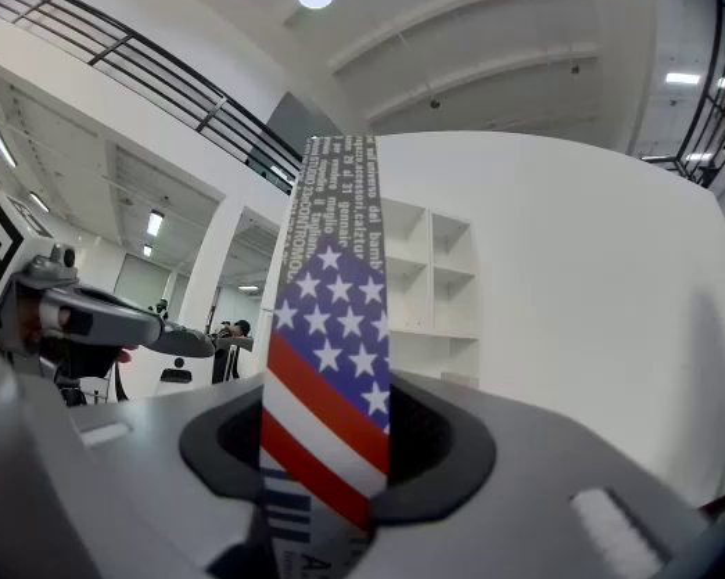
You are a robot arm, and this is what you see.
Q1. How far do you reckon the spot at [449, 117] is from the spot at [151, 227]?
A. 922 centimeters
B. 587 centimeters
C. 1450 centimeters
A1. B

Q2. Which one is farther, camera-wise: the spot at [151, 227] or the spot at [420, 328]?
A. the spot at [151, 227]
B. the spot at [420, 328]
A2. A

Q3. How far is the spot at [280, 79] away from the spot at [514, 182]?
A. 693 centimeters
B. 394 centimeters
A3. B

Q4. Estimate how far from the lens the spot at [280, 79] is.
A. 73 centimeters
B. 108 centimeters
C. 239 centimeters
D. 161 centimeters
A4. C

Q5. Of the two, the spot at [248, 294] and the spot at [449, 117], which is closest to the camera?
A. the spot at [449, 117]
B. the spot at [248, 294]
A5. A

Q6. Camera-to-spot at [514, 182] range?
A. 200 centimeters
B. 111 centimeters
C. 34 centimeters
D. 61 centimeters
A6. B

